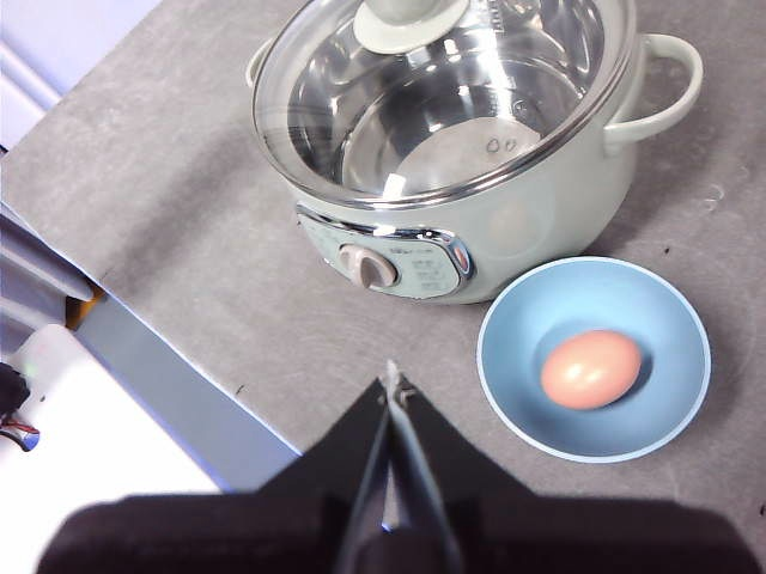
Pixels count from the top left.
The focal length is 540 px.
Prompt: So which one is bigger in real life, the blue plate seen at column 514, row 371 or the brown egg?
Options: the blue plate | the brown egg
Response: the blue plate

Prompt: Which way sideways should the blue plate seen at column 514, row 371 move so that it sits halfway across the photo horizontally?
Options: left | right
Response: left

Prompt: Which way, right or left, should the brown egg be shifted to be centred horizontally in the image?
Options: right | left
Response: left

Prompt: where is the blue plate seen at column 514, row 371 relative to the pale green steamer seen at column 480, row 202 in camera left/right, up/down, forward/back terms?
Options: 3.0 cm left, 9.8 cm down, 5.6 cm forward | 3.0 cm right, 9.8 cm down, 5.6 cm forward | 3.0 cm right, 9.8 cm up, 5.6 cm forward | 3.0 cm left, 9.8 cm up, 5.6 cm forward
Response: 3.0 cm right, 9.8 cm down, 5.6 cm forward

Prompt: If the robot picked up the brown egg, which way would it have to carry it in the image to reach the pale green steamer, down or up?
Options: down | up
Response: up

